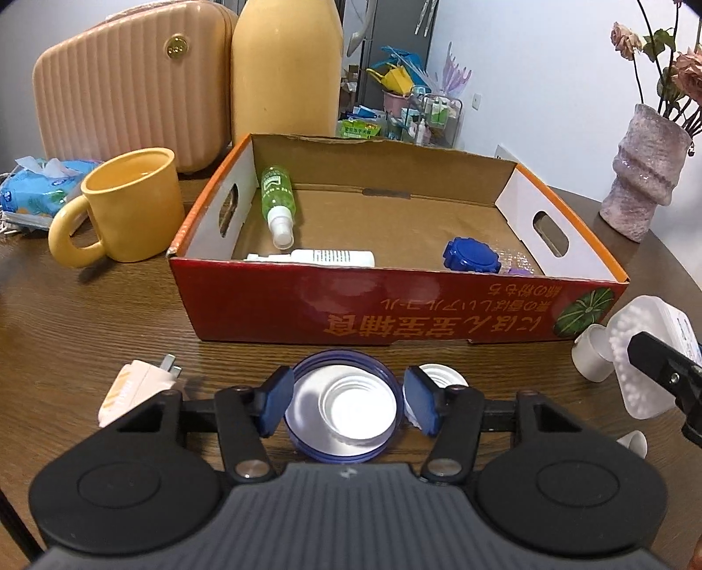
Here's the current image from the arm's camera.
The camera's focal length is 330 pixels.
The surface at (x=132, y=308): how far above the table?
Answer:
about 0.0 cm
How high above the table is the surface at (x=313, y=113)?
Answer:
about 8.4 cm
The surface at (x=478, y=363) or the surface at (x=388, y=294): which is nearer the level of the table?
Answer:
the surface at (x=478, y=363)
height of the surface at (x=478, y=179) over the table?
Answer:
about 3.8 cm
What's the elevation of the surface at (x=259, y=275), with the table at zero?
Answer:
about 6.4 cm
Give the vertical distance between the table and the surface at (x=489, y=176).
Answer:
about 4.5 cm
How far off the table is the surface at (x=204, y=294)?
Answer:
about 4.8 cm
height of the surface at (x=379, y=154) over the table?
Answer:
about 5.2 cm
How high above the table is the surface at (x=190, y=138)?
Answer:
about 6.0 cm
